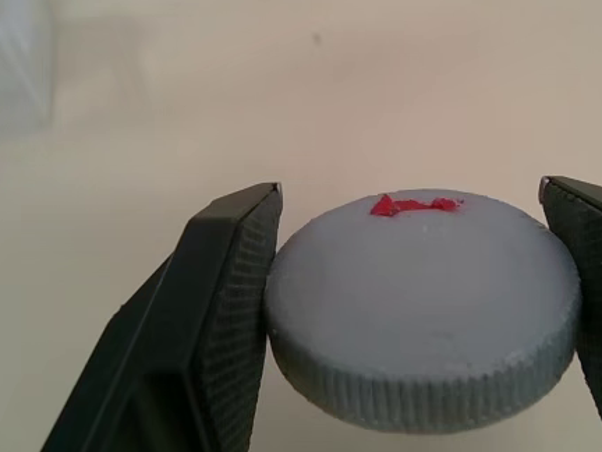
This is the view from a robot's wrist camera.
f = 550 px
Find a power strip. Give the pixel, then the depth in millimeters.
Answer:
Power strip not found
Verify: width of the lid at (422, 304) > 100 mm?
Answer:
No
